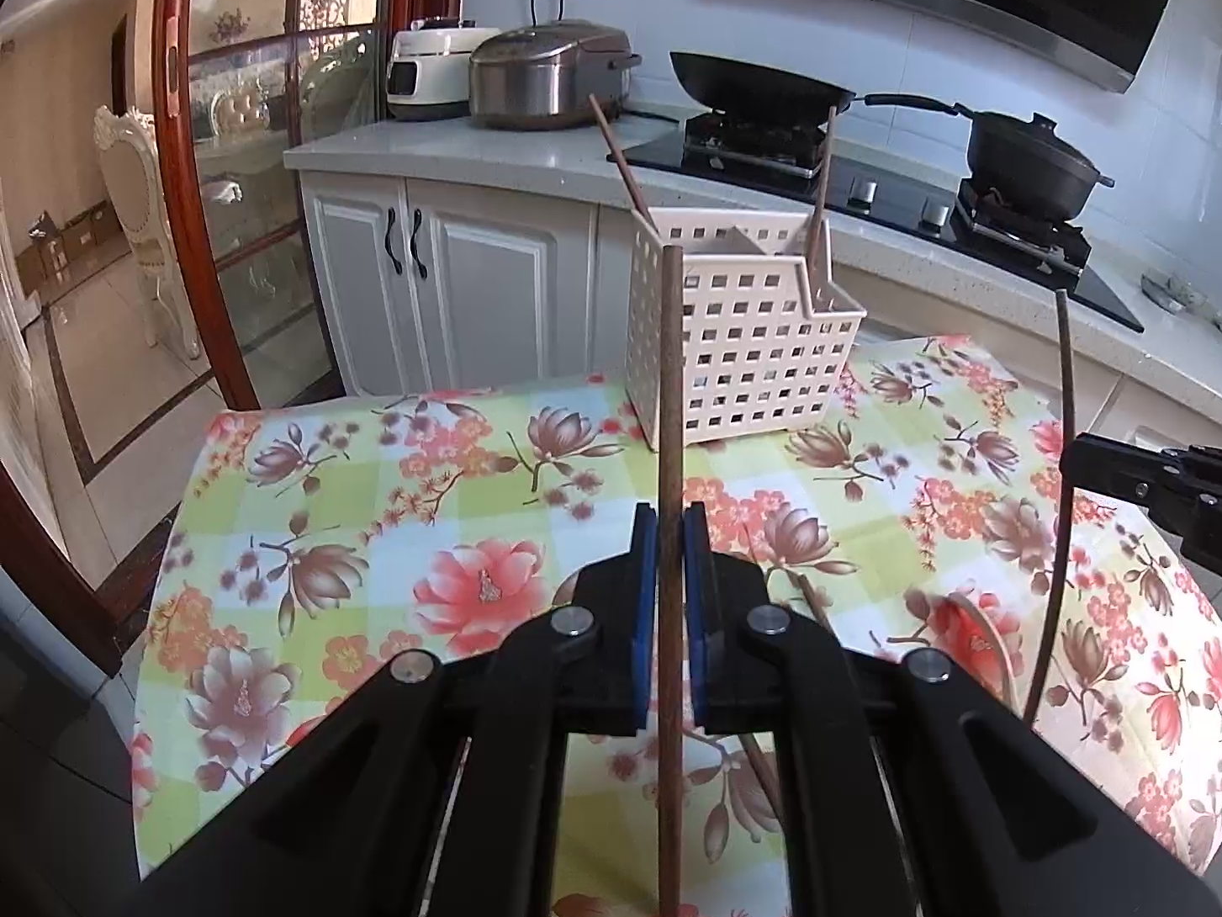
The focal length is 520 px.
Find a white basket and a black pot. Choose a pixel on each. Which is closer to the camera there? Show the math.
White basket: at (764, 357), depth ≈ 32.8 cm
Black pot: at (1044, 178), depth ≈ 55.5 cm
Depths: 32.8 < 55.5
Closer to the camera: white basket
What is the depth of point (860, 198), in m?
0.597
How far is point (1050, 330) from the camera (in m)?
0.477
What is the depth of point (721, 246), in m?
0.351
